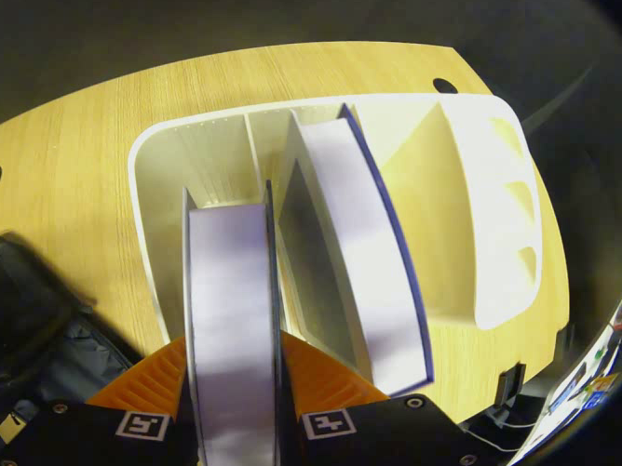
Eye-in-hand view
Q1. So how much further back is the spot at (39, 184) than the spot at (373, 326), then? Report lengths in centimeters. No need to be exact.
A1. 19 centimeters

Q2. What distance separates the spot at (196, 396) from the camera? Report lengths in centimeters. No need to be exact.
A2. 9 centimeters

Q3. Estimate the true distance between the spot at (308, 417) and the spot at (124, 87). Report lengths in centimeters. No need to be exact.
A3. 52 centimeters

Q4. Of the two, the spot at (308, 417) and the spot at (165, 57), which one is farther back?
A4. the spot at (165, 57)

Q5. Which would the camera see as farther away: the spot at (400, 331) or the spot at (124, 87)?
A5. the spot at (124, 87)

Q6. How far apart, point to point, are the spot at (196, 396) and the spot at (373, 326)? Report lengths in centimeters. No need to be exact.
A6. 8 centimeters

